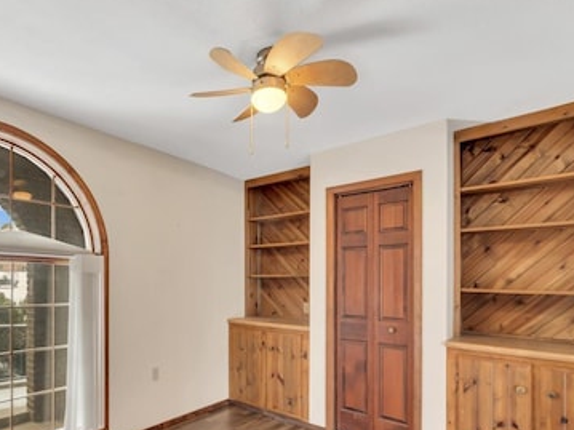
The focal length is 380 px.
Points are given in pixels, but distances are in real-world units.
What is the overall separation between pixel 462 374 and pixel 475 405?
0.21 meters

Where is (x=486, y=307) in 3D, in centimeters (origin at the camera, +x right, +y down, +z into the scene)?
(158, 80, 350)

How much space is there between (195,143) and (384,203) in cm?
172

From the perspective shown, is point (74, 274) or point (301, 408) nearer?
point (74, 274)

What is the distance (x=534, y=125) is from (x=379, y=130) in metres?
1.04

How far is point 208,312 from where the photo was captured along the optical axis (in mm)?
3948

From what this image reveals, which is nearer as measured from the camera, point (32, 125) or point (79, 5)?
point (79, 5)

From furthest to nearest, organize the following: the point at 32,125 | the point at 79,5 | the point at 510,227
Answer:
the point at 510,227
the point at 32,125
the point at 79,5

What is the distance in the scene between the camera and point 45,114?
261cm

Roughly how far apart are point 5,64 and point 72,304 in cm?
166

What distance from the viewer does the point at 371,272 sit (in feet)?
11.5

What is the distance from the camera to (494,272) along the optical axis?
3476 millimetres

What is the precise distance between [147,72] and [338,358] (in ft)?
9.35

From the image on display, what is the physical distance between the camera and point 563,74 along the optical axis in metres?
2.72

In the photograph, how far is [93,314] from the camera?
2.69 metres

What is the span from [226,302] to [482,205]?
2.58 metres

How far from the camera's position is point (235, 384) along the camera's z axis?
4.09 metres

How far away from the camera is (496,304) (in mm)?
3479

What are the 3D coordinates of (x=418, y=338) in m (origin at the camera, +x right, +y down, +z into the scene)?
(0.97, 0.99, 3.18)

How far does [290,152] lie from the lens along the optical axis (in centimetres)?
382

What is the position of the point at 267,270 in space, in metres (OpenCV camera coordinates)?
(-0.29, 0.71, 4.69)

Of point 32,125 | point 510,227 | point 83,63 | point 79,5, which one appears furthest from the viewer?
point 510,227
